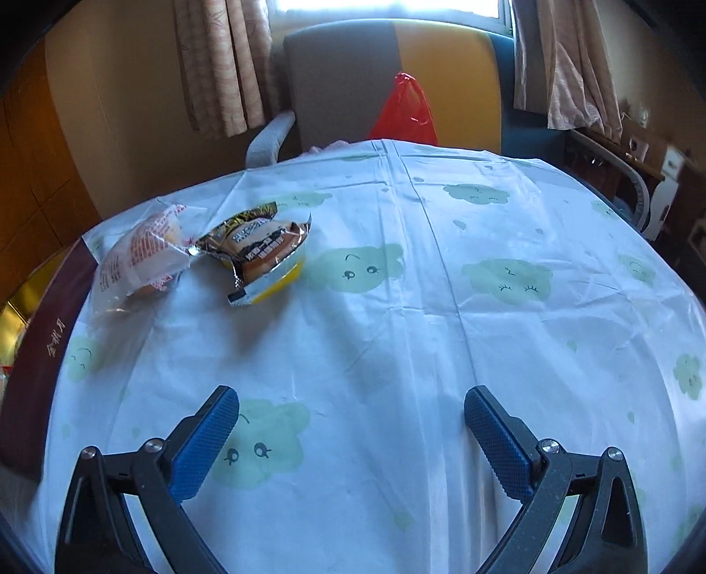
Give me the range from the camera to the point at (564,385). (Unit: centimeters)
10 cm.
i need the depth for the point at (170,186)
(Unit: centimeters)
112 cm.
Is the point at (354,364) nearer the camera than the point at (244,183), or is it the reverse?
The point at (354,364).
